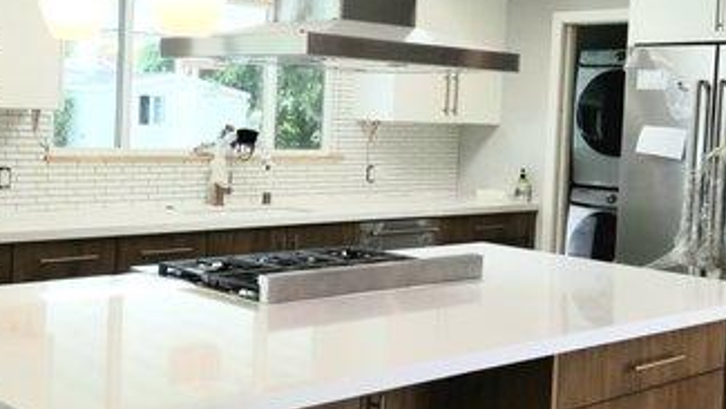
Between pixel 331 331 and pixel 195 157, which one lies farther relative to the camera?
pixel 195 157

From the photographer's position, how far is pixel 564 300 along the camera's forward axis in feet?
9.49

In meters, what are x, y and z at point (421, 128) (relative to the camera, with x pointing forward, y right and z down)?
(6.27, 0.35, -0.46)

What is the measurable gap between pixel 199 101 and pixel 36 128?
3.00 feet

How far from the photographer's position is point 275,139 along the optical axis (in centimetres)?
551

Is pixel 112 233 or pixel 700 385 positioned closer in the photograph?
pixel 700 385

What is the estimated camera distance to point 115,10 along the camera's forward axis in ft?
15.7

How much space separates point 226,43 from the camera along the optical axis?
2.90 meters

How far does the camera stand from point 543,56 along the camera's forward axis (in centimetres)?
606

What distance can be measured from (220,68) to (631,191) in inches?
82.0

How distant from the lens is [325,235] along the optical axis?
485 centimetres

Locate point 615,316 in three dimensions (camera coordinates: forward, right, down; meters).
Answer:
(2.70, 0.64, 0.28)

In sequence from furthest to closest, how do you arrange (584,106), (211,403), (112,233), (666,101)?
(584,106)
(666,101)
(112,233)
(211,403)

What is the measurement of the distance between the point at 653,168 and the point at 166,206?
2.26 m

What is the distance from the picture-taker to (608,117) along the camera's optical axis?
571cm

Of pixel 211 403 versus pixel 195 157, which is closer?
pixel 211 403

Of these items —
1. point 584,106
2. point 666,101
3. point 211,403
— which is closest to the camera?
point 211,403

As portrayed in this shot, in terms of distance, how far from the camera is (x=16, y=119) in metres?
4.44

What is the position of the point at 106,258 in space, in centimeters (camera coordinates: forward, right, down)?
(402, -99, 21)

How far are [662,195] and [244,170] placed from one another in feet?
6.67

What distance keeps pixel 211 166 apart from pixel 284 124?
0.60 m

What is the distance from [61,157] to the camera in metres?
4.58

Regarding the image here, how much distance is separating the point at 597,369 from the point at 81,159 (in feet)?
9.21
